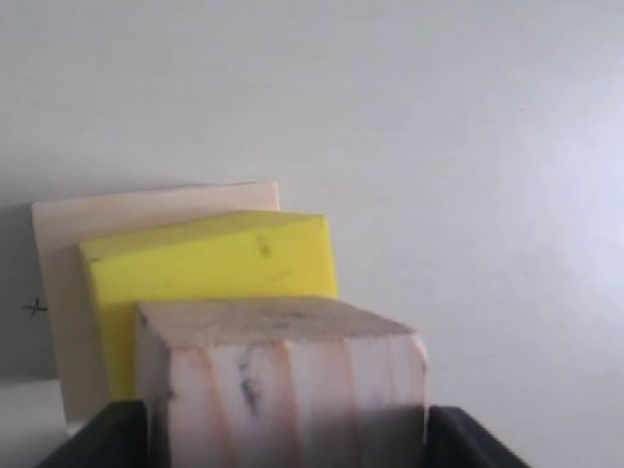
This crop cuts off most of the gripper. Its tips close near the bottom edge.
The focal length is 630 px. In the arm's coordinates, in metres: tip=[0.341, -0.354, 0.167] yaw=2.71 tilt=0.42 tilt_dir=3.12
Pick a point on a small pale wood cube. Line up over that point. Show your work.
Small pale wood cube: pixel (286, 401)
Spot straight below the gripper: (294, 451)
Error right in the image ≈ -0.007 m
Error up in the image ≈ 0.015 m
Image right, in the arm's axes = (cos(yaw), sin(yaw)) = (cos(2.71), sin(2.71)) = (-0.908, 0.418)
Image up, in the arm's axes = (-sin(yaw), cos(yaw)) = (-0.418, -0.908)
Move = error right × image right + error up × image up = -0.007 × (-0.908, 0.418) + 0.015 × (-0.418, -0.908) = (0.000, -0.017) m
New position = tip + move = (0.341, -0.354) + (0.000, -0.017) = (0.341, -0.371) m
Distance to move = √(0.000² + (-0.017)²) = 0.017 m
Lined up already (within 0.02 m)? 0.017 < 0.02, so yes
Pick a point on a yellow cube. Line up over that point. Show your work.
Yellow cube: pixel (246, 252)
Spot straight below the gripper: (294, 451)
Error right in the image ≈ 0.005 m, after correcting for the viewing angle (in raw pixels, the point is left of the landing spot)
Error up in the image ≈ 0.031 m
Image right, in the arm's axes = (cos(yaw), sin(yaw)) = (cos(2.71), sin(2.71)) = (-0.908, 0.418)
Image up, in the arm's axes = (-sin(yaw), cos(yaw)) = (-0.418, -0.908)
Move = error right × image right + error up × image up = 0.005 × (-0.908, 0.418) + 0.031 × (-0.418, -0.908) = (-0.017, -0.026) m
New position = tip + move = (0.341, -0.354) + (-0.017, -0.026) = (0.324, -0.380) m
Distance to move = √((-0.017)² + (-0.026)²) = 0.031 m
Lined up already (within 0.02 m)? 0.031 ≥ 0.02, so no
